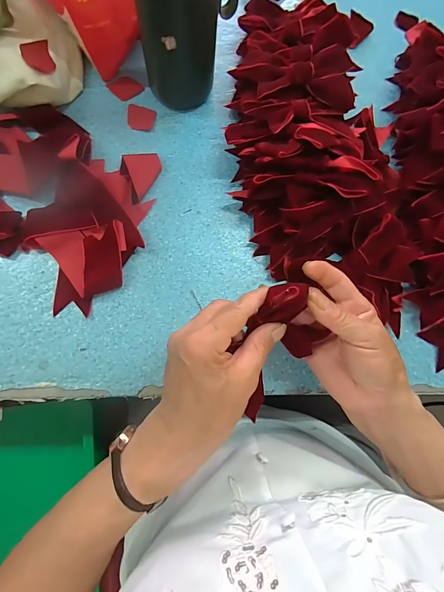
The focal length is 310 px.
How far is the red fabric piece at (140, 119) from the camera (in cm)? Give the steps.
Edge pixels: (127, 117), (156, 117)
Real span ≈ 3.7 cm
Apparent span = 156 - 127 = 29 px
Distance from the camera = focal length * real span / apparent span = 310 * 3.7 / 29 = 39.6 cm
